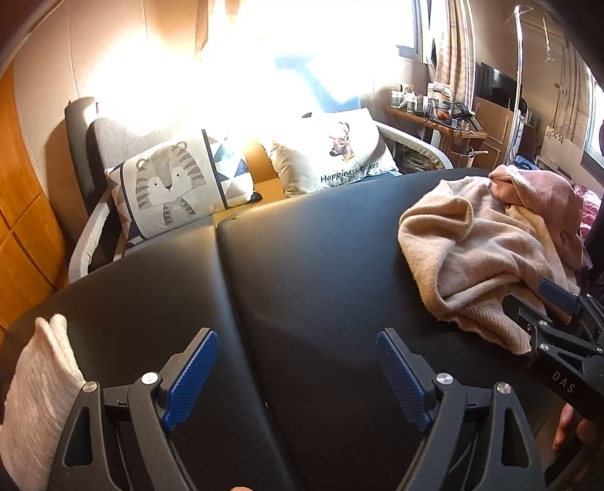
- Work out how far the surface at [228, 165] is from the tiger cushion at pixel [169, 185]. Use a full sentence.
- Measured point to point, the surface at [228, 165] and the tiger cushion at pixel [169, 185] are 0.209 meters apart.
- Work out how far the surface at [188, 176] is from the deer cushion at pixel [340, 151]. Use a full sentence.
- Measured point to point, the surface at [188, 176] and the deer cushion at pixel [340, 151] are 0.533 meters apart.
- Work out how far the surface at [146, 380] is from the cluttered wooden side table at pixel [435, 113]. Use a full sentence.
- Measured point to point, the surface at [146, 380] and the cluttered wooden side table at pixel [435, 113] are 1.438 meters apart.
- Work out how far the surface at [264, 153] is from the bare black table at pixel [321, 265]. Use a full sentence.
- Measured point to point, the surface at [264, 153] and the bare black table at pixel [321, 265] are 0.738 meters apart.
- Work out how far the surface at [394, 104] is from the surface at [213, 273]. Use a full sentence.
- Measured point to point, the surface at [394, 104] and the surface at [213, 273] are 1.391 meters apart.
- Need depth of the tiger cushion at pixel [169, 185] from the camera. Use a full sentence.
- From the lens, the tiger cushion at pixel [169, 185] is about 0.651 meters away.
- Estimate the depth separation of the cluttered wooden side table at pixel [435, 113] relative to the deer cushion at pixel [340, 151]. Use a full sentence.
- In this image, the cluttered wooden side table at pixel [435, 113] is behind the deer cushion at pixel [340, 151] by roughly 0.182 meters.
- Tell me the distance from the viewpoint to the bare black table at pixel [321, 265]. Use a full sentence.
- The photo places the bare black table at pixel [321, 265] at a depth of 0.224 meters.
